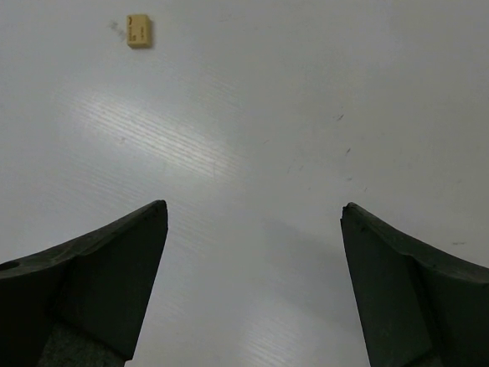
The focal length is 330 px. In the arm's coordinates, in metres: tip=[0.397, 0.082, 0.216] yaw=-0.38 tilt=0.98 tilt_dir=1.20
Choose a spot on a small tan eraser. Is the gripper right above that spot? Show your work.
Small tan eraser: pixel (138, 23)
Going straight down, the gripper lands at: (263, 205)
Error right in the image ~ -0.135 m
Error up in the image ~ 0.193 m
Image right, in the arm's axes = (cos(yaw), sin(yaw)) = (cos(-0.38), sin(-0.38)) = (0.929, -0.371)
Image up, in the arm's axes = (-sin(yaw), cos(yaw)) = (0.371, 0.929)
Move = error right * image right + error up * image up = -0.135 * (0.929, -0.371) + 0.193 * (0.371, 0.929) = (-0.054, 0.229) m
Goal = tip + move = (0.397, 0.082) + (-0.054, 0.229) = (0.343, 0.311) m
Length of the move = sqrt((-0.054)**2 + 0.229**2) = 0.235 m
Lined up (within 0.02 m)? 0.235 >= 0.02, so no
